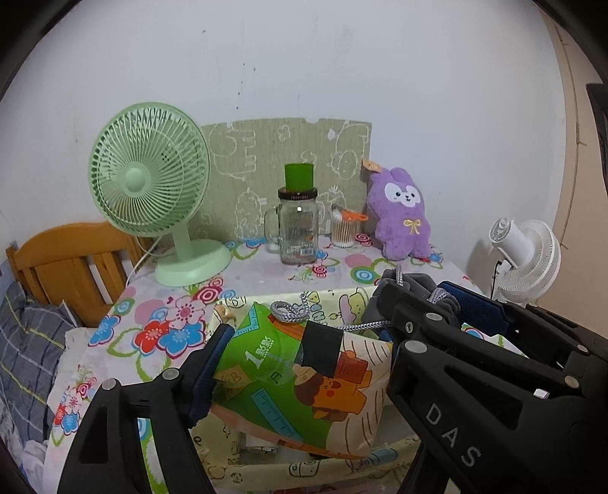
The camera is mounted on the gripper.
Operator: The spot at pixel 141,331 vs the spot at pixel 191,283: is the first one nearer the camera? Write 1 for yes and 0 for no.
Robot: 1
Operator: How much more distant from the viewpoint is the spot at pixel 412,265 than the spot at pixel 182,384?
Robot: 38.1 centimeters
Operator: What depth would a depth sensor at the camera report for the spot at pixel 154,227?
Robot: 31.0 centimeters
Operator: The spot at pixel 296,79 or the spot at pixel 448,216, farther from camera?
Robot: the spot at pixel 448,216
